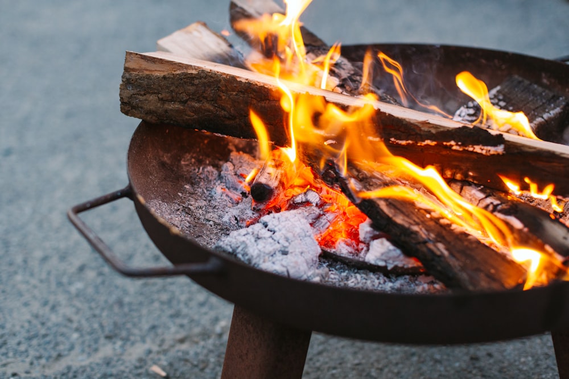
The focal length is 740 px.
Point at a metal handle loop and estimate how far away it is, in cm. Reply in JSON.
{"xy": [119, 264], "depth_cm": 73.7}
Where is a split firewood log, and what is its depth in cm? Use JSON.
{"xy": [429, 236], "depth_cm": 81.2}
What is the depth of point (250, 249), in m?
0.835
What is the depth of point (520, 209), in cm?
84.5
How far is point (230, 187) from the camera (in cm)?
101.0
